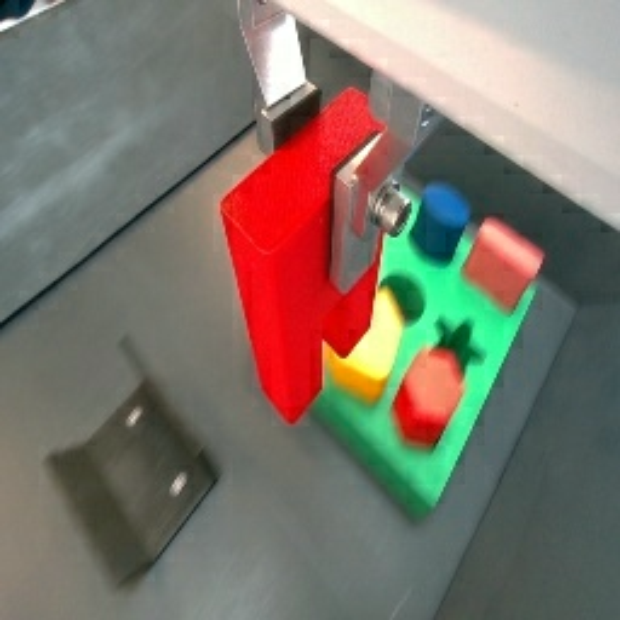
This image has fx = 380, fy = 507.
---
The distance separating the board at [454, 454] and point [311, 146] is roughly 28 cm.
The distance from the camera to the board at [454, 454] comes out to 34 cm.
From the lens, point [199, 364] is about 43 cm away.
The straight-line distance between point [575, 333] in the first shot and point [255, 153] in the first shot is 46 cm.
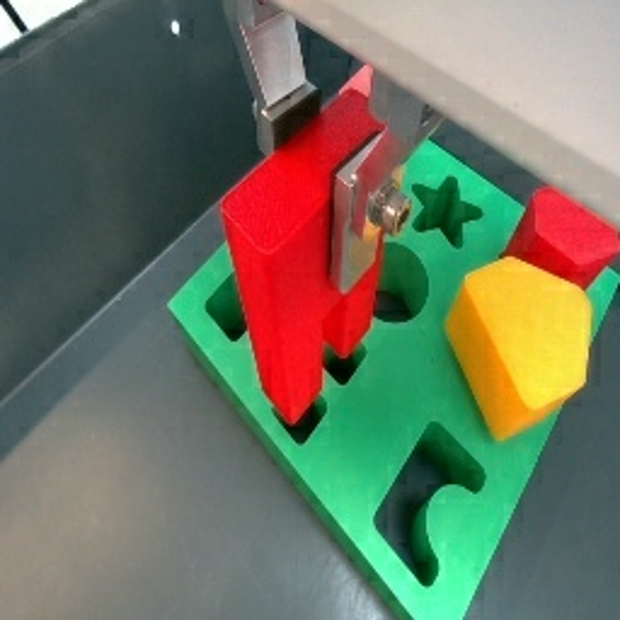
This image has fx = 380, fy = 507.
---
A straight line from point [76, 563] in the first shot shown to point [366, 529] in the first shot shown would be 27 cm long.
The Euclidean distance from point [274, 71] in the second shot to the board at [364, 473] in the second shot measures 17 cm.
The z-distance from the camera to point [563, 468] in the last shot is 26 cm.
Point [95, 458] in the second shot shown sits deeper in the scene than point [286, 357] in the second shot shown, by 11 cm.
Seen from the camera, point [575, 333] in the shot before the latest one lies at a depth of 44 cm.
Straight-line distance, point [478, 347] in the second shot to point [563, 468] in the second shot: 12 cm.
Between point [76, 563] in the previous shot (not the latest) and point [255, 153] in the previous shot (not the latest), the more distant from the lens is point [255, 153] in the previous shot (not the latest).
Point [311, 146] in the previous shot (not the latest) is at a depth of 14 cm.
